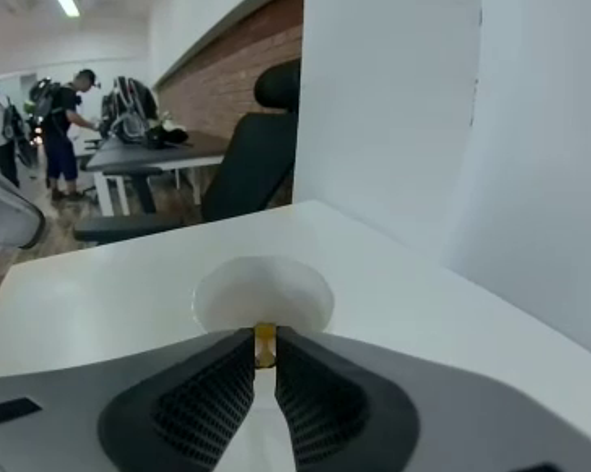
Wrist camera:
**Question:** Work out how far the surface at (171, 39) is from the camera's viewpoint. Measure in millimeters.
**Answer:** Approximately 1643 millimeters.

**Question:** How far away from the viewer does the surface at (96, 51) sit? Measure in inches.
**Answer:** Approximately 105.1 inches.

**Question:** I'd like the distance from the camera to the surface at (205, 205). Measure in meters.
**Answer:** Approximately 0.951 meters.

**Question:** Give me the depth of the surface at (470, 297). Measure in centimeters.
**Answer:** Approximately 28.8 centimeters.

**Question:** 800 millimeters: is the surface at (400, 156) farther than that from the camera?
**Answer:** Nope.

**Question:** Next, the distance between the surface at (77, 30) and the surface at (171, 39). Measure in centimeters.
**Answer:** Approximately 301.2 centimeters.

